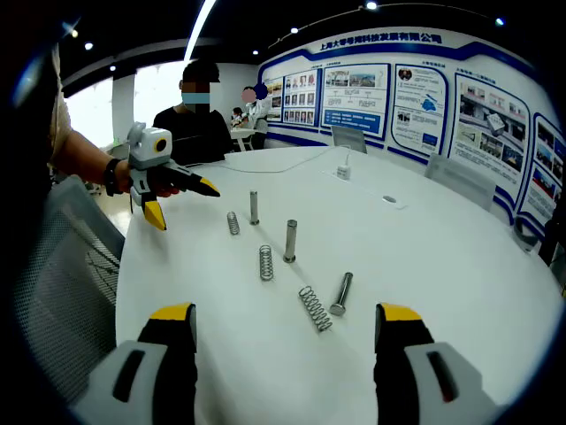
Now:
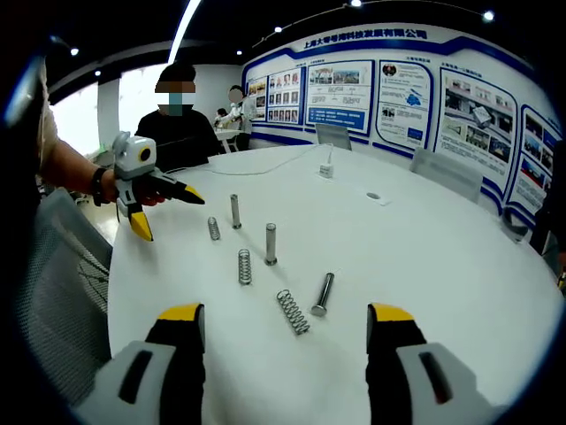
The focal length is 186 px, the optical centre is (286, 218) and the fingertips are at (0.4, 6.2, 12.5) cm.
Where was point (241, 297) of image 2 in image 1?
[261, 294]
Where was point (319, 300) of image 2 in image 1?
[338, 299]
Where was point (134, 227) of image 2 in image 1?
[148, 216]
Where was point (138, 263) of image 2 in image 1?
[150, 252]
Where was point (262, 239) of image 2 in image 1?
[280, 236]
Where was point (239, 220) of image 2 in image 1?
[257, 217]
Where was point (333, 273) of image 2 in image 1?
[352, 273]
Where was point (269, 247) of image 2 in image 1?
[289, 244]
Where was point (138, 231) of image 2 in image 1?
[151, 220]
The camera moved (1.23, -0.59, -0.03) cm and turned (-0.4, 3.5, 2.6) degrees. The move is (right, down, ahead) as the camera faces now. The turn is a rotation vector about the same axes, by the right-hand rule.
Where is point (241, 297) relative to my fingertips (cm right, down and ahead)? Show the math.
In image 1: (261, 294)
Lens distortion: too large to triangulate
Depth by eye: about 19.2 cm
Right of the camera: about -5.0 cm
Down from the camera: about 9.0 cm
From the fingertips = (right, down, depth) - fingertips = (-5.0, 9.0, 19.2) - (0.4, 6.2, 12.5) = (-5.4, 2.8, 6.7) cm
Would closing now pinch that exact spot? no
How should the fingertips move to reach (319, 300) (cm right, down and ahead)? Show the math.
In image 1: (338, 299)
Lens distortion: too large to triangulate
Depth by eye: about 18.5 cm
Right of the camera: about 3.6 cm
Down from the camera: about 8.9 cm
From the fingertips = (right, down, depth) - fingertips = (3.6, 8.9, 18.5) - (0.4, 6.2, 12.5) = (3.2, 2.7, 6.0) cm
Would closing now pinch that exact spot? no
